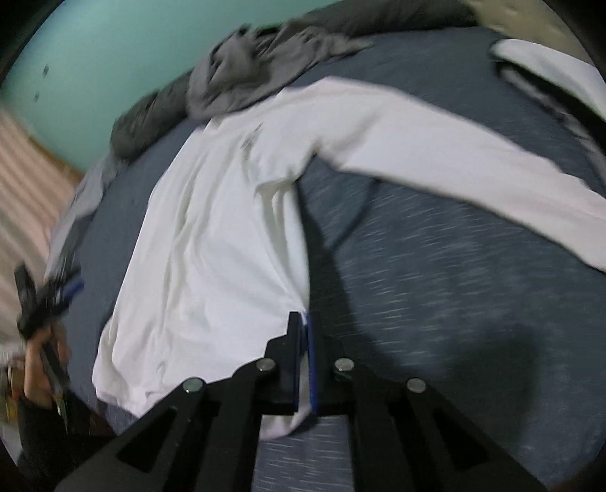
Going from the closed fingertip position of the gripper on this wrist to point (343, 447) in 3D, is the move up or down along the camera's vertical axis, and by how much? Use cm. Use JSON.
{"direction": "down", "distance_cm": 9.6}

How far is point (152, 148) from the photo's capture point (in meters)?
0.81

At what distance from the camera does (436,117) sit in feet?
0.75

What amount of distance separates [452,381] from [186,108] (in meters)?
1.09

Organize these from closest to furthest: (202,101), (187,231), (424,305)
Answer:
(424,305), (187,231), (202,101)

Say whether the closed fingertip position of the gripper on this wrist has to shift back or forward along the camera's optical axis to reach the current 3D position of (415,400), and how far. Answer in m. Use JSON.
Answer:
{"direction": "back", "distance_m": 0.074}

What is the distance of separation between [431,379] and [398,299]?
64 millimetres

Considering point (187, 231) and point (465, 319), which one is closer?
point (465, 319)

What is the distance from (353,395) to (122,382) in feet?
1.17

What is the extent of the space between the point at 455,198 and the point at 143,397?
16.41 inches

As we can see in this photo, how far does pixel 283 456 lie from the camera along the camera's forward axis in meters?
0.13

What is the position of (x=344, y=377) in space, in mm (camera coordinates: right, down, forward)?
(14, 39, 70)

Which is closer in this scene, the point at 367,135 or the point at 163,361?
the point at 163,361

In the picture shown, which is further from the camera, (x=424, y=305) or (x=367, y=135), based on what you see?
(x=367, y=135)

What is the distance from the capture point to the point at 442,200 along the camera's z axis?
18.1 cm

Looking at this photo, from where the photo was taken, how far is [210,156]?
0.42m

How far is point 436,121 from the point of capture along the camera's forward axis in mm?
224

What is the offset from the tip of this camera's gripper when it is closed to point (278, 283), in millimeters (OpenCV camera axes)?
(-22, -16, 65)

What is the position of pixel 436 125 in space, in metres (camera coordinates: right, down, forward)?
(0.167, -0.168, 0.221)

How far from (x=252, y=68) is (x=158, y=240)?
21.89 inches

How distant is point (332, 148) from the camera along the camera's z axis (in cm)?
26.5

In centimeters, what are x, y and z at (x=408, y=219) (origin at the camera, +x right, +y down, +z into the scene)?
(9.3, -3.5, 19.0)

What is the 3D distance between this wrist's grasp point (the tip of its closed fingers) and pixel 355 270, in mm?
78

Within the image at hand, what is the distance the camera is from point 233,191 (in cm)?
30.4

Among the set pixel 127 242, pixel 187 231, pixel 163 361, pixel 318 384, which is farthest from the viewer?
pixel 127 242

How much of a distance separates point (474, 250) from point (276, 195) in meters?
0.20

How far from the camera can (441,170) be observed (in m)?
0.19
